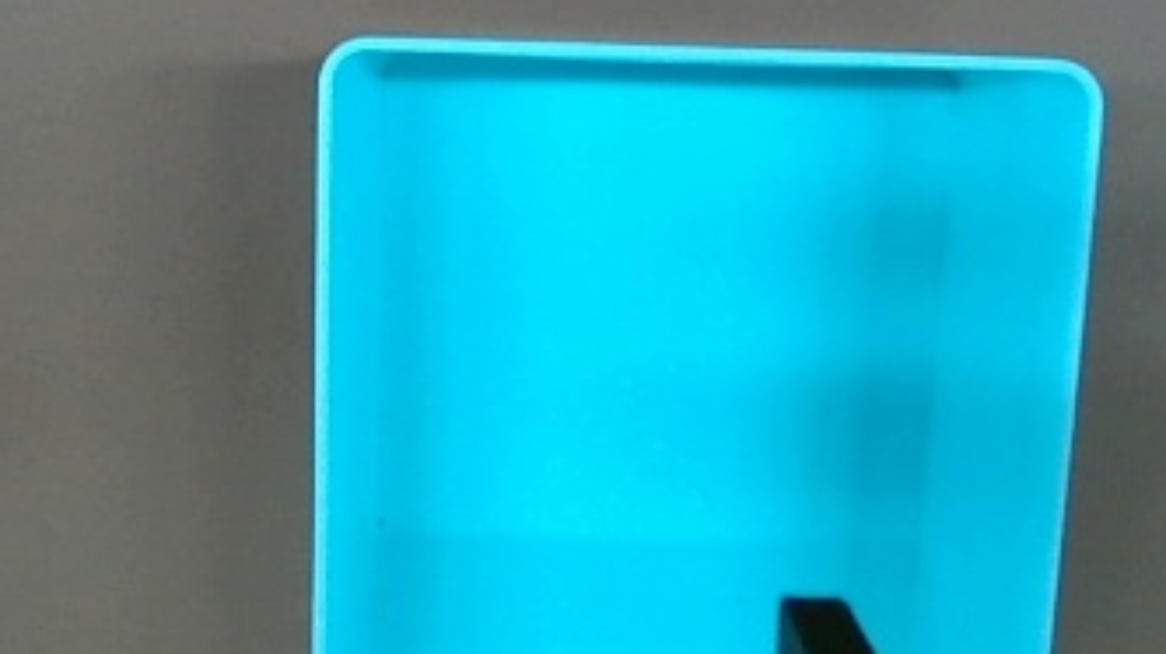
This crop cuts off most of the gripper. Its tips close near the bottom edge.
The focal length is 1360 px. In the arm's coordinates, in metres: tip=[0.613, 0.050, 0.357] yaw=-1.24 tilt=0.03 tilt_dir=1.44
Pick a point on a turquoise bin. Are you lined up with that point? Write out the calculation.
Turquoise bin: at (702, 333)
Going straight down, the gripper lands at: (465, 190)
Gap right in the image ~ 0.090 m
Gap up in the image ~ -0.057 m
Image right, in the arm's axes = (cos(yaw), sin(yaw)) = (cos(-1.24), sin(-1.24)) = (0.325, -0.946)
Image up, in the arm's axes = (-sin(yaw), cos(yaw)) = (0.946, 0.325)
Move = gap right * image right + gap up * image up = 0.090 * (0.325, -0.946) + (-0.057) * (0.946, 0.325) = (-0.025, -0.104) m
Target = tip + move = (0.613, 0.050) + (-0.025, -0.104) = (0.588, -0.054) m
Distance to move = sqrt((-0.025)**2 + (-0.104)**2) = 0.107 m
Lined up (within 0.02 m)? 0.107 >= 0.02, so no
